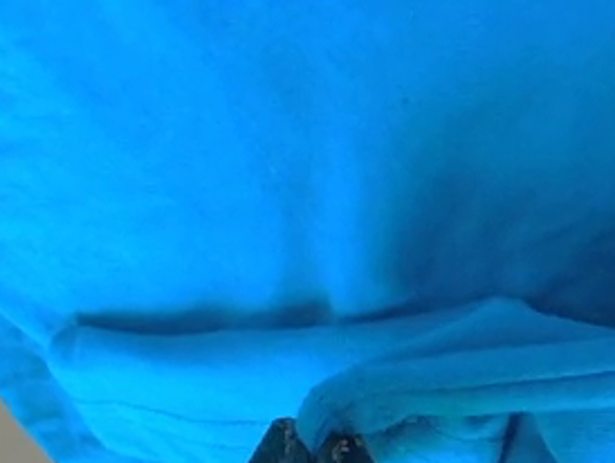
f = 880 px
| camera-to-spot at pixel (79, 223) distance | 18.7 centimetres |
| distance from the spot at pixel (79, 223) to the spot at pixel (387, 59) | 8.0 centimetres |
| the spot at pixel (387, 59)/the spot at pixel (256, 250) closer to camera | The spot at pixel (387, 59) |
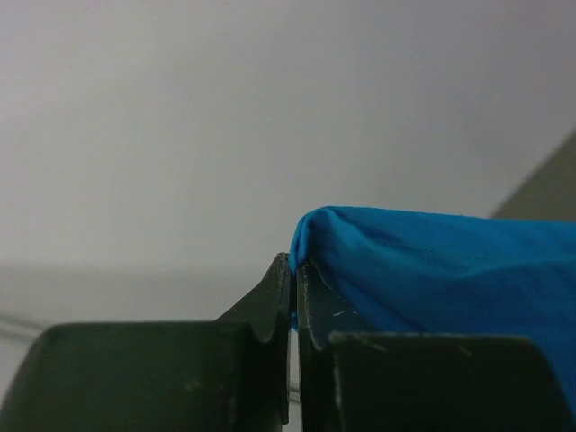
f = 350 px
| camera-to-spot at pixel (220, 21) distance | 37.2 centimetres |
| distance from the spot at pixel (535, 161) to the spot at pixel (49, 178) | 67.0 centimetres |
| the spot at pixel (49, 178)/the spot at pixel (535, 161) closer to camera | The spot at pixel (49, 178) |
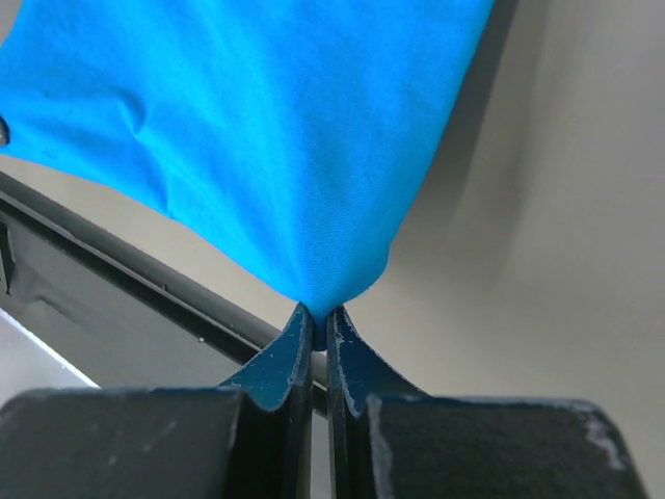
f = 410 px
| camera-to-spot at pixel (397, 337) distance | 19.6 centimetres |
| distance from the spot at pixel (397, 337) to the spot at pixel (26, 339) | 41.0 centimetres |
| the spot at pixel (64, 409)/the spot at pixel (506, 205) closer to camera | The spot at pixel (64, 409) |
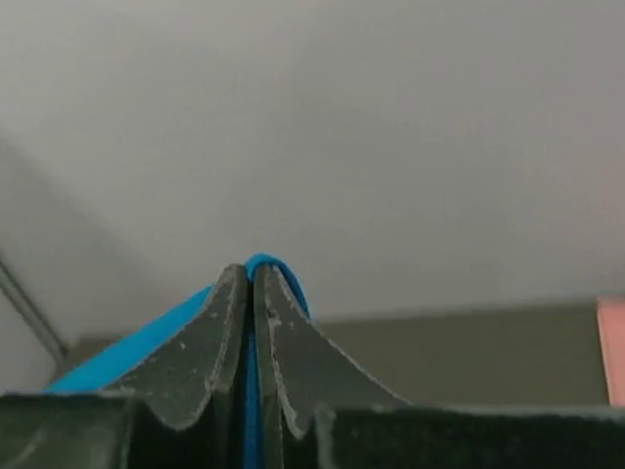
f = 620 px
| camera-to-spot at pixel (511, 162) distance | 71.6 centimetres |
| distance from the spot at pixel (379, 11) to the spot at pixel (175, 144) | 32.6 centimetres |
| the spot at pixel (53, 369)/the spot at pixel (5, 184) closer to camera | The spot at pixel (5, 184) |
